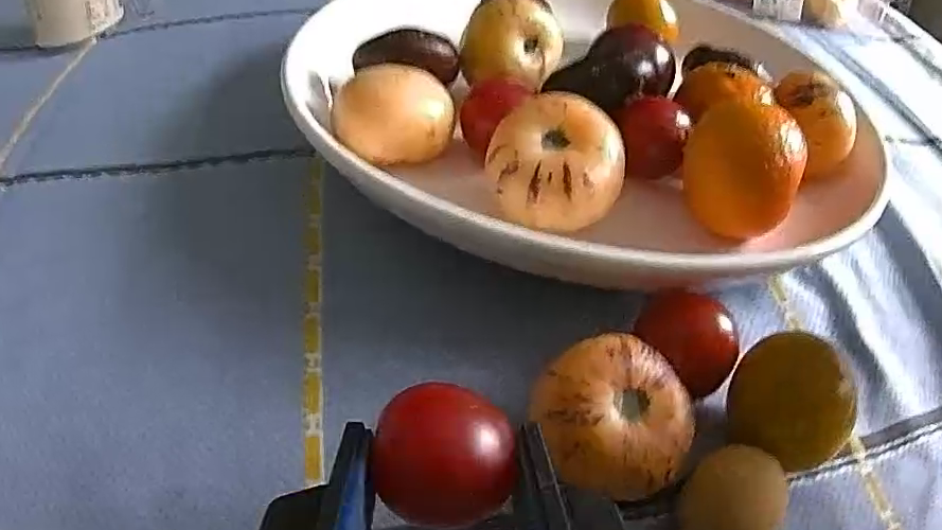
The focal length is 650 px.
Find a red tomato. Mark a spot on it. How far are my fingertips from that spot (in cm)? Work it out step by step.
Where the fingertips would meet: at (443, 447), depth ≈ 13.1 cm
Red tomato: at (443, 457), depth ≈ 10.8 cm
Forward = object depth - fingertip depth = 10.8 - 13.1 = -2.3 cm
Right of the fingertips ≈ 0.0 cm
Down from the fingertips ≈ -0.4 cm
Distance = √(forward² + right² + down²) = √((-2.3)² + 0.0² + (-0.4)²) = 2.3 cm
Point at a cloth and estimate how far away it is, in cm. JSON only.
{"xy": [31, 333], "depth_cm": 18.4}
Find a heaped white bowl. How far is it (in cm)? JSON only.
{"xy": [643, 257], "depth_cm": 16.4}
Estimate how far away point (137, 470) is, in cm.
15.4
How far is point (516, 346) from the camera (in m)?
0.191
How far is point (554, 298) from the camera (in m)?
0.205
